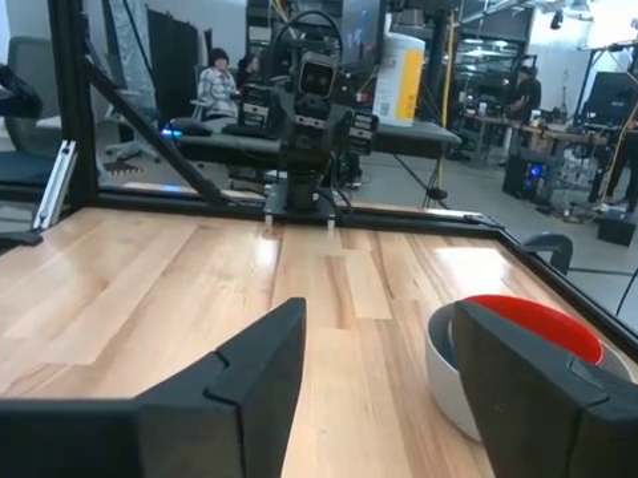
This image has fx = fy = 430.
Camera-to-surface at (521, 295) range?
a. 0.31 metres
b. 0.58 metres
b

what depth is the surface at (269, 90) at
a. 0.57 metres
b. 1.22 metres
a

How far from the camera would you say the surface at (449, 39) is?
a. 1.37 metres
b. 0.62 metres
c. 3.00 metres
a

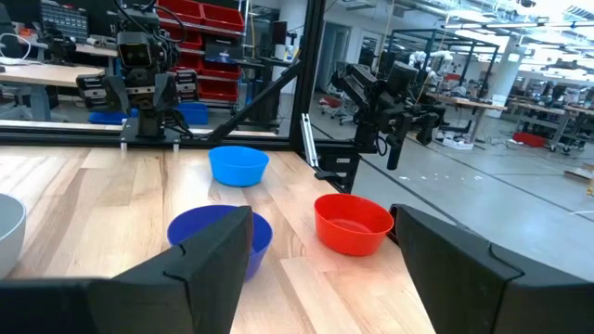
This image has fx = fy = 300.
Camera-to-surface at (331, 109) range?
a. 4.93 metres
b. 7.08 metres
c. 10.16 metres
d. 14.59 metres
a

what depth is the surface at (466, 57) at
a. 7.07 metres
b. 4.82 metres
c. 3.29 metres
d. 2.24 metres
b

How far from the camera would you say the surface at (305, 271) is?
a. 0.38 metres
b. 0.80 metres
a

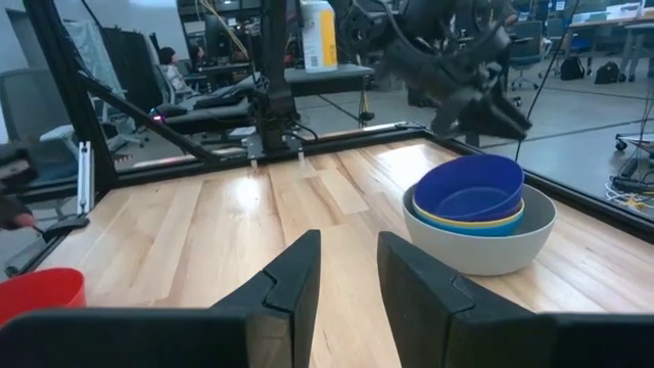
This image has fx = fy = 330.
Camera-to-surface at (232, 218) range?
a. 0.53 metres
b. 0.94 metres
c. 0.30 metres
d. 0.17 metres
a

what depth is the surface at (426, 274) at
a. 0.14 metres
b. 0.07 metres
b

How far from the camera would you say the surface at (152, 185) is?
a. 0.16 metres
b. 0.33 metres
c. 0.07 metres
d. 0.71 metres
d

